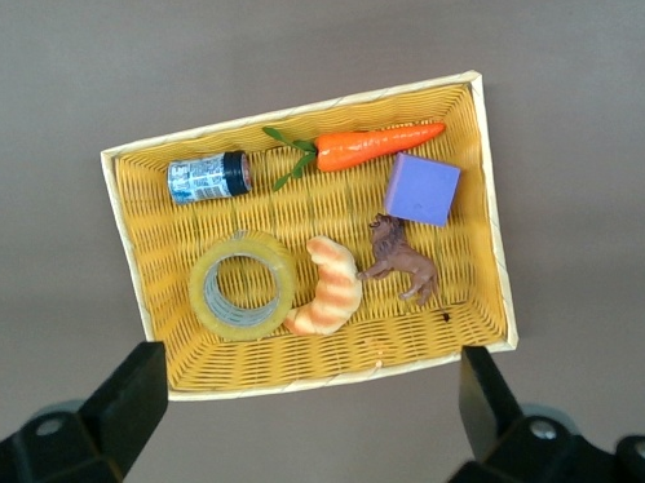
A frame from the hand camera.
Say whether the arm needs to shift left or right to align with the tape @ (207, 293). Left for the tape @ (207, 293).
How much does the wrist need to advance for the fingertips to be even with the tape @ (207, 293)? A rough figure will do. Something like 37 centimetres.
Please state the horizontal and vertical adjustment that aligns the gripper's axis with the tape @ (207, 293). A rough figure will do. It's 14 centimetres to the left and 11 centimetres down in the gripper's frame.
